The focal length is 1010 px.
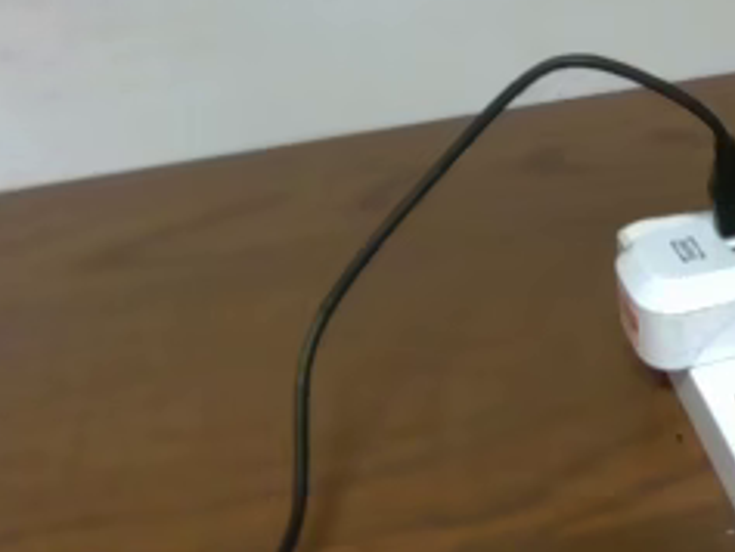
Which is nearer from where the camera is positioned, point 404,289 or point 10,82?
point 404,289

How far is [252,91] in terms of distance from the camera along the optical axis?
60.7cm

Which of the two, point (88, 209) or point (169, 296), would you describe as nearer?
point (169, 296)

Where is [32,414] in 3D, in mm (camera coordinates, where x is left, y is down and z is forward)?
(127, 54, 438)

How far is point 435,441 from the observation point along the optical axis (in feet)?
1.215

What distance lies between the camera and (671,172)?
0.510m

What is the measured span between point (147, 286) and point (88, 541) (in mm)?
165

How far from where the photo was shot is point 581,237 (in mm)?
472

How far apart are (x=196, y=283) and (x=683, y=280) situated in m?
0.254

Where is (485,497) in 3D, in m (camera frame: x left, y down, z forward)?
(-0.040, 0.074, 0.340)

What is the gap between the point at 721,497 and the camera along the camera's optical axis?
12.34 inches

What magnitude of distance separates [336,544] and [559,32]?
0.362 m

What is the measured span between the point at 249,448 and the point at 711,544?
0.570 ft

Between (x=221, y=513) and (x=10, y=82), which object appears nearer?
(x=221, y=513)

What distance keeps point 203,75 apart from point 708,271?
35.9 cm

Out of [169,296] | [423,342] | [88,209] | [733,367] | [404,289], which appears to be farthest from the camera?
[88,209]

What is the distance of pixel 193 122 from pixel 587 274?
27.4 centimetres

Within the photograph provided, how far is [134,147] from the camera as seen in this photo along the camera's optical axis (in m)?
0.623

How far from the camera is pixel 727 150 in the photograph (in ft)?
1.069

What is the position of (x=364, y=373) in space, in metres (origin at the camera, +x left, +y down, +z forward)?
(-0.001, 0.039, 0.415)

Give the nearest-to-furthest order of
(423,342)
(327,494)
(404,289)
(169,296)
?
(327,494), (423,342), (404,289), (169,296)

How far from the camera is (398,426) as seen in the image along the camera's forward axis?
15.03 inches

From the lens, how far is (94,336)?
480mm
